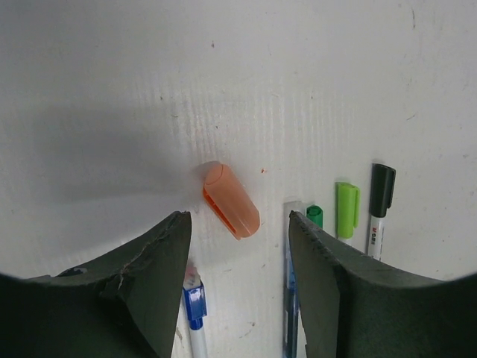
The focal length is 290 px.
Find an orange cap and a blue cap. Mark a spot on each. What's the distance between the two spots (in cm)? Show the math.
Orange cap: at (226, 197), depth: about 15.4 cm
Blue cap: at (194, 296), depth: about 16.9 cm
Offset across the image: about 6.2 cm
Depth offset = 16.9 - 15.4 = 1.5 cm
Total distance = sqrt(offset across the image^2 + depth offset^2) = sqrt(6.2^2 + 1.5^2) = 6.4 cm
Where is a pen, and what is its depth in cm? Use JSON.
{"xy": [383, 177], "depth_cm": 21.6}
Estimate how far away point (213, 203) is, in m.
0.161
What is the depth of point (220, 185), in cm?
15.1
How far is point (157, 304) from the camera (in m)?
0.094
